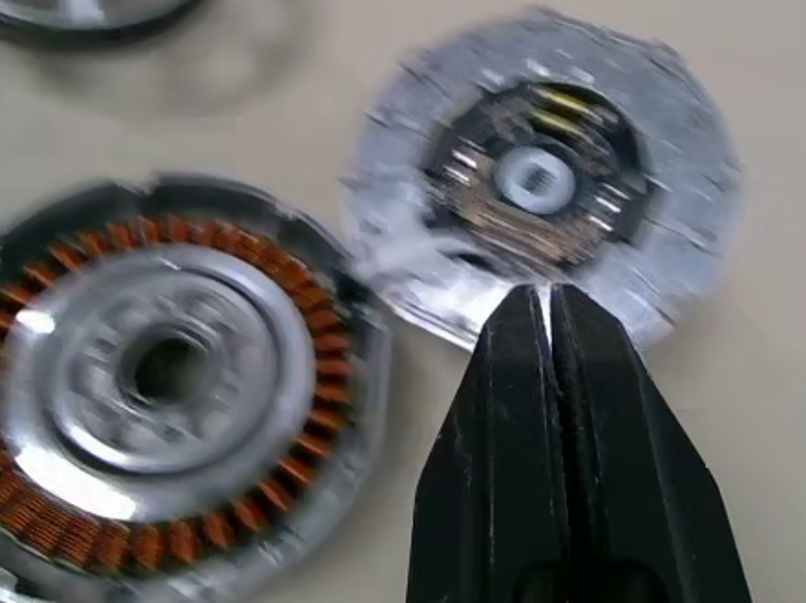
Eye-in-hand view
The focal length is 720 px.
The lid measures 8.9 cm across.
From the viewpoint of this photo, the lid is 16.8 cm away.
